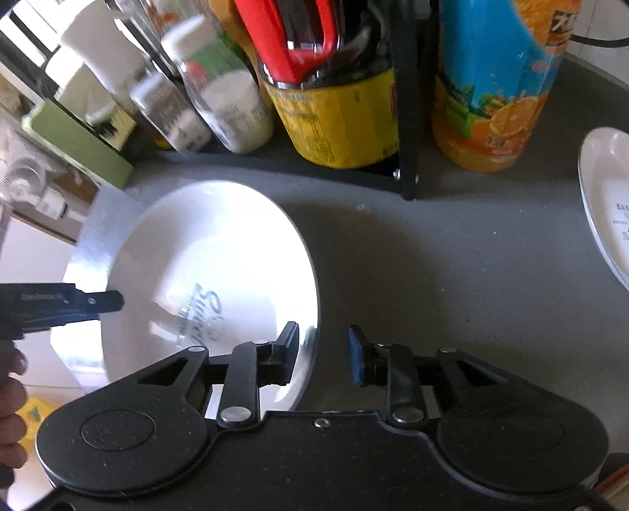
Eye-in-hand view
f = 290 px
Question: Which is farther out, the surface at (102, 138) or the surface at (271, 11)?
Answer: surface at (102, 138)

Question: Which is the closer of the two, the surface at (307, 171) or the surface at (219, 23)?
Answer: surface at (219, 23)

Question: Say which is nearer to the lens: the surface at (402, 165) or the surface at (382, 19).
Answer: surface at (382, 19)

